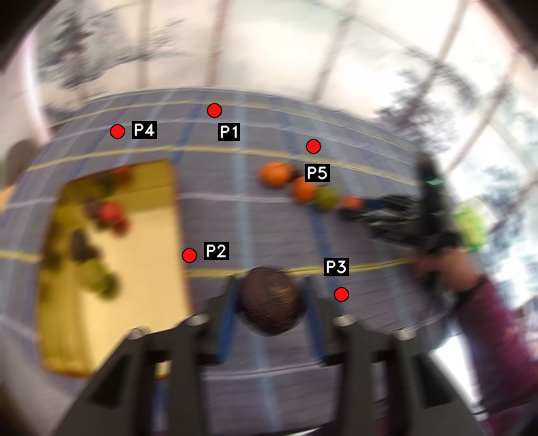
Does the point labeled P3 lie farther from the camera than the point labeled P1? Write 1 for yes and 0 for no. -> 0
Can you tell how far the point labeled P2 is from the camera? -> 22.1 cm
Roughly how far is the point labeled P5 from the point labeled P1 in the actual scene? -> 24.7 cm
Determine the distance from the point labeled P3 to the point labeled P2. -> 18.5 cm
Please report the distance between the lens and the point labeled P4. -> 32.0 cm
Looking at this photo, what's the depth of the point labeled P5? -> 40.8 cm
